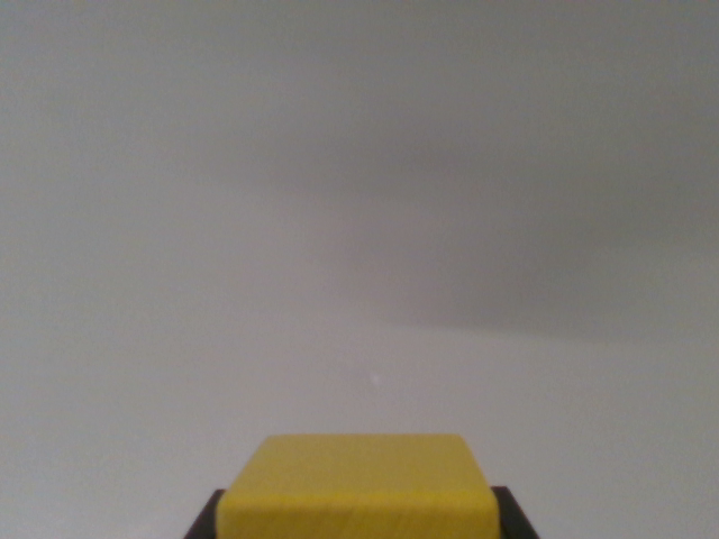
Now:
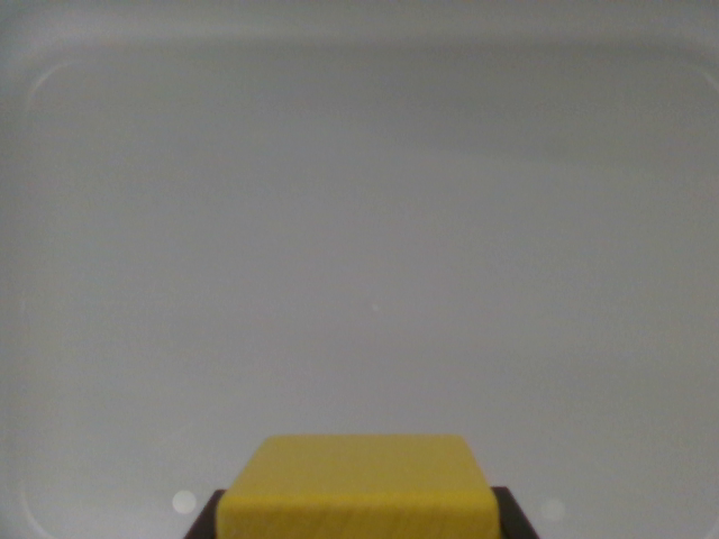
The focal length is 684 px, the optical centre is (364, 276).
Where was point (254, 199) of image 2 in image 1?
[170, 193]
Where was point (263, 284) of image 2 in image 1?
[185, 337]
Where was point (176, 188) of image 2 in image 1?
[40, 173]
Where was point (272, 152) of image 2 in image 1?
[201, 113]
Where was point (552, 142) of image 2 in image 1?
[678, 96]
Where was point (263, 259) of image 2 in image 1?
[185, 295]
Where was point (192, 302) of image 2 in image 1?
[65, 367]
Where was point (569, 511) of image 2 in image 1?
out of view
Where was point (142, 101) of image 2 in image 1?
out of view
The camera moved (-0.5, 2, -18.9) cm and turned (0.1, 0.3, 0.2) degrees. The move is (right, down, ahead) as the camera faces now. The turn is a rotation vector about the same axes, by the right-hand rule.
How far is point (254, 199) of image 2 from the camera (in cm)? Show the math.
Match in image 1: (170, 193)
Lens distortion: small
With the camera's turn undone = (170, 193) rotated by (-0.1, -0.3, -0.2) degrees = (166, 195)
Shift in x = 166 - 254 = -88 px
Pixels from centre = 166 - 364 = -198 px
Depth = (focal length × move right - pixels from centre × move ahead) / shift = (684 × (-0.5) - (-198) × (-18.9)) / (-88) = (-342 - 3742.2) / (-88) = -4084.2 / (-88) = 46.4 cm
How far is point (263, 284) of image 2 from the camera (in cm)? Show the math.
Match in image 1: (185, 337)
Lens distortion: small
With the camera's turn undone = (185, 337) rotated by (-0.1, -0.3, -0.2) degrees = (181, 339)
Shift in x = 181 - 263 = -82 px
Pixels from centre = 181 - 364 = -183 px
Depth = (focal length × move right - pixels from centre × move ahead) / shift = (684 × (-0.5) - (-183) × (-18.9)) / (-82) = (-342 - 3458.7) / (-82) = -3800.7 / (-82) = 46.3 cm
